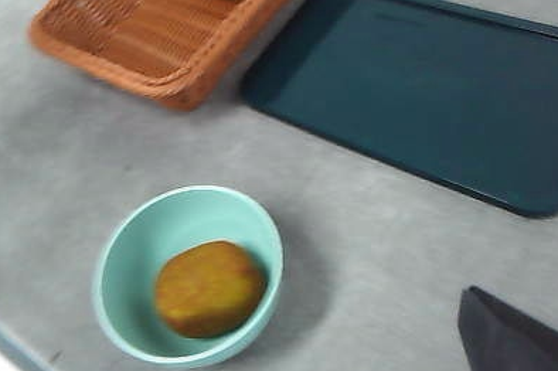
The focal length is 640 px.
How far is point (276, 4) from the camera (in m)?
0.571
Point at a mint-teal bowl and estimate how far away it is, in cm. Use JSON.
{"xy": [122, 286], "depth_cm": 42.0}
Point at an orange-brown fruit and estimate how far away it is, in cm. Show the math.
Location: (210, 289)
Edge pixels: (159, 315), (259, 265)
Span in the image = √((259 − 159)² + (315 − 265)²) = 112 px
True span ≈ 7.1 cm
Distance from the camera = focal length × true span / span in the image = 640 × 7.1 / 112 = 40.6 cm
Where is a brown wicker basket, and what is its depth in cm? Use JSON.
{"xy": [162, 2], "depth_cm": 62.4}
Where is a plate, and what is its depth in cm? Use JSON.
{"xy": [441, 88], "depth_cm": 48.7}
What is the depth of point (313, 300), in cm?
42.0
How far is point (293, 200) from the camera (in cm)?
46.8
